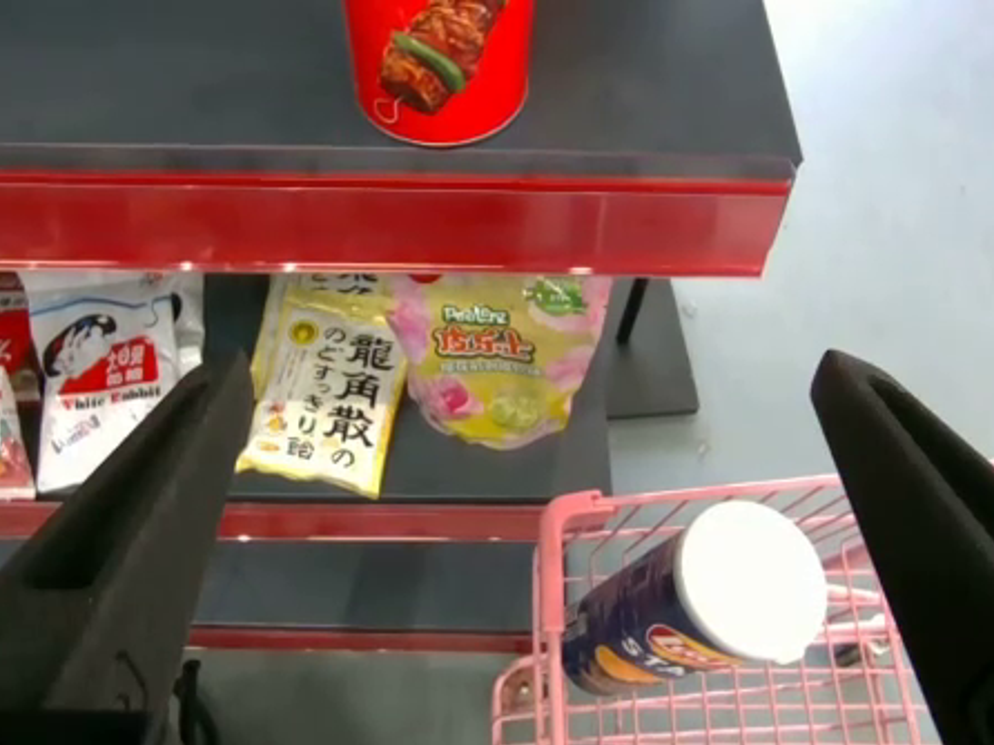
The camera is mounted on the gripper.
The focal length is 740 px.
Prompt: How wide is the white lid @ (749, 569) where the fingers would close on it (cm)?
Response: roughly 6.5 centimeters

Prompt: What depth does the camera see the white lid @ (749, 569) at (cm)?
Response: roughly 31.4 centimeters

